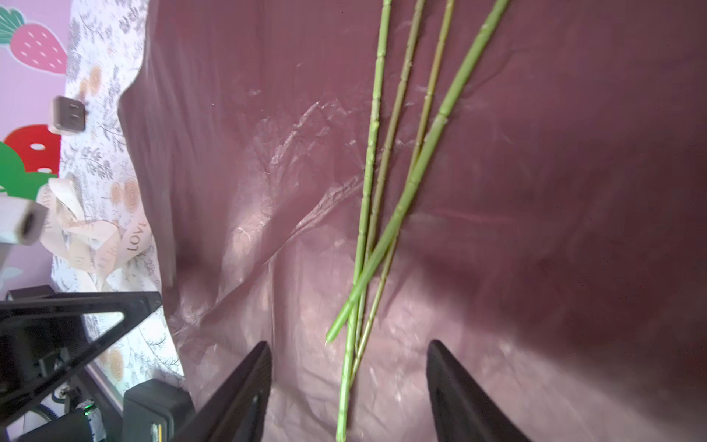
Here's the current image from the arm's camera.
Hey, can you tell whether the gripper is left or right of the green stems seen at <401, 199> in this picture? -> Left.
To get to the green stems seen at <401, 199>, must the cream lettered ribbon seen at <96, 233> move right or left in the picture? -> Right.
The cream lettered ribbon seen at <96, 233> doesn't move, so does the green stems seen at <401, 199> have to travel farther from the camera or closer to the camera to get to it? -> Farther.
Which vertical direction in the image leads the gripper away from the green stems seen at <401, 199>? -> Down.
